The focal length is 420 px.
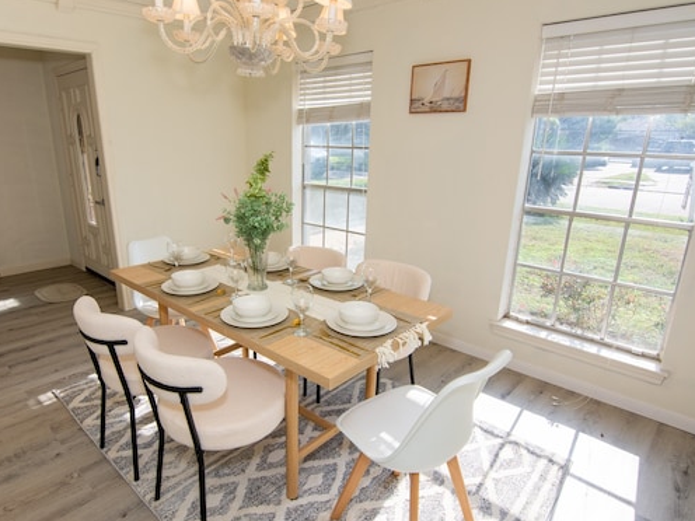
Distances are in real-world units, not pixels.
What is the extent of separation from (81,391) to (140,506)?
3.64 feet

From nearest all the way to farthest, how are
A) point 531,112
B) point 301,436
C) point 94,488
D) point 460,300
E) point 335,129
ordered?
1. point 94,488
2. point 301,436
3. point 531,112
4. point 460,300
5. point 335,129

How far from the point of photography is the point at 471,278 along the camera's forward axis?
3.09 metres

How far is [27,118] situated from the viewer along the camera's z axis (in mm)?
4449

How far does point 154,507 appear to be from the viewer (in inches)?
67.1

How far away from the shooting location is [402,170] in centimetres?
324

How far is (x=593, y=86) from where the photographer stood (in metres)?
2.47

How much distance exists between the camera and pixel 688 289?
2364mm

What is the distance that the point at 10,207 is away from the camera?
14.6 feet

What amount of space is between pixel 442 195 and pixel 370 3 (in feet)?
4.94

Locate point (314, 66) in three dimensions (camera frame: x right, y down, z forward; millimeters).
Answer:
(-289, -1626, 3528)

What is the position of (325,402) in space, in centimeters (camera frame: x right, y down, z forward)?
(-14, 87, 252)

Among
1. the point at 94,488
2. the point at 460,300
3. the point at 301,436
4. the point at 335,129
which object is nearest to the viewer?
the point at 94,488

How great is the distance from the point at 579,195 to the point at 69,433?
3.25m

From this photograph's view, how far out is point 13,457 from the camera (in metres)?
1.92

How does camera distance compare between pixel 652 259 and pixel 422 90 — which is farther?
pixel 422 90

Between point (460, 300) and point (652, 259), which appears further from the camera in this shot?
point (460, 300)

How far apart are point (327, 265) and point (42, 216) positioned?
4.09 meters

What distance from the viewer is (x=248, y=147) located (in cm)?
434

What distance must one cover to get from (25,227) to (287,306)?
4452mm

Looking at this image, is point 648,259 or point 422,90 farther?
point 422,90

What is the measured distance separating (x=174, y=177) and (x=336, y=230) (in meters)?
1.63

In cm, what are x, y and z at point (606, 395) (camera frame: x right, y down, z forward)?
(155, 82, 267)
